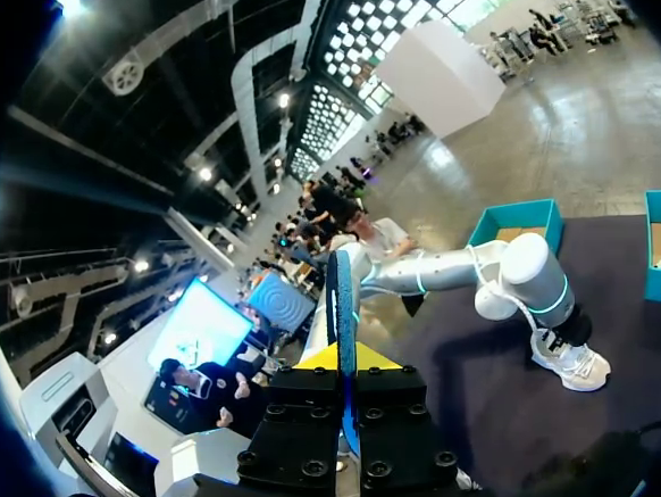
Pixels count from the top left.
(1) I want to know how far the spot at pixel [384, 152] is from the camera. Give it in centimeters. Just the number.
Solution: 737
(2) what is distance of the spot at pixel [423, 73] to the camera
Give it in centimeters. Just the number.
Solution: 408
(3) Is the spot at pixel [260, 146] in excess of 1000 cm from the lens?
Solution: No.
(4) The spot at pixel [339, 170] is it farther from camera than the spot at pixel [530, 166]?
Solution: Yes.
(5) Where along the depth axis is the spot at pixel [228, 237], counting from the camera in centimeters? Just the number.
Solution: 746
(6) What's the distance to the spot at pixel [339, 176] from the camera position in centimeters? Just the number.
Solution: 761
